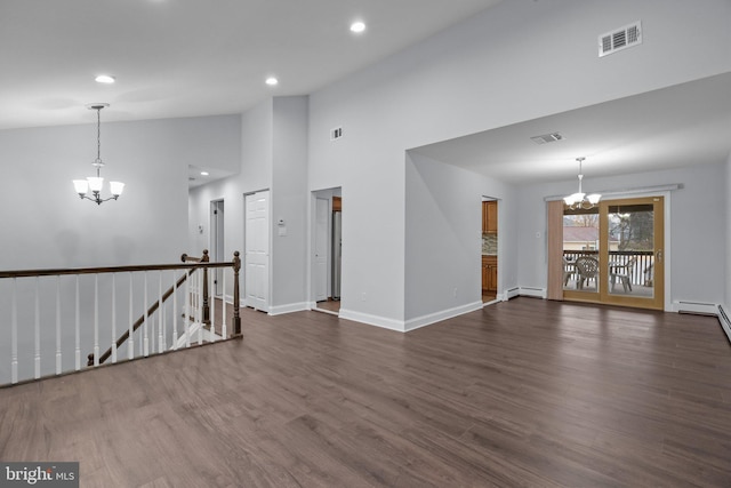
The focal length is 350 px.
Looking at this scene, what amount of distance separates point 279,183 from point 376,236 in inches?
80.7

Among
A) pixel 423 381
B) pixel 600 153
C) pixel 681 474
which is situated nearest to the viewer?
pixel 681 474

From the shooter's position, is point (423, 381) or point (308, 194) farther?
point (308, 194)

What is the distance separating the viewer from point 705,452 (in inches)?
81.3

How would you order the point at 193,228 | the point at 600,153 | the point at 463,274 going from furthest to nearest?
the point at 193,228 > the point at 463,274 > the point at 600,153

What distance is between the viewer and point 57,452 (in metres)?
2.01

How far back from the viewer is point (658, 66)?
2869mm

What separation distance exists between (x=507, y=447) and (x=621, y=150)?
14.9ft

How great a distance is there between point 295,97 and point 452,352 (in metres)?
4.95

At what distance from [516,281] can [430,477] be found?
6812 mm

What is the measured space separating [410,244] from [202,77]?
11.4ft

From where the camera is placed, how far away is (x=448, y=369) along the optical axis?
3377 mm

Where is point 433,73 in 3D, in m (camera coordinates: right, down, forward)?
(0.86, -2.15, 4.42)

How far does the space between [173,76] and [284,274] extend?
129 inches

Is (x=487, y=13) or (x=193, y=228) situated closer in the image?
(x=487, y=13)

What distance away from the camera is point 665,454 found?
2039 mm

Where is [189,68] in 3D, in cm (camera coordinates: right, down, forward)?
(-208, -207, 411)

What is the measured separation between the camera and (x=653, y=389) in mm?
2928

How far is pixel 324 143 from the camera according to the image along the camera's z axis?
19.6ft

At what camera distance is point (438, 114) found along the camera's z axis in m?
4.36

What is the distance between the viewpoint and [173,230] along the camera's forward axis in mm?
6074

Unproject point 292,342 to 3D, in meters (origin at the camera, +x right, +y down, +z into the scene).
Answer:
(-0.88, 1.20, 4.26)

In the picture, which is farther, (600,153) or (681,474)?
(600,153)
